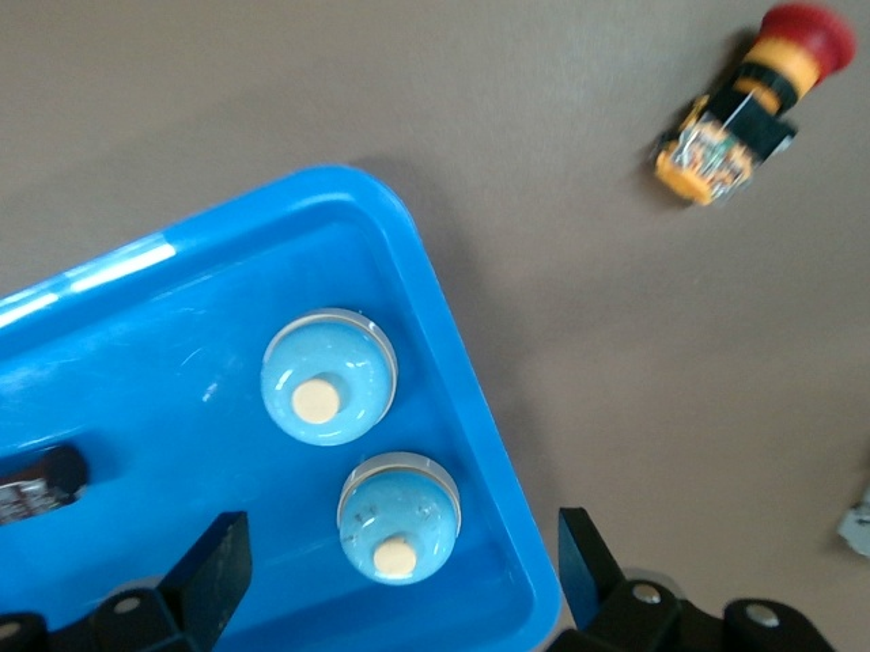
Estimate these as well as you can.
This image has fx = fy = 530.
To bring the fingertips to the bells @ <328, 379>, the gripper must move 0.04 metres to the left, 0.03 metres up and 0.07 metres forward.
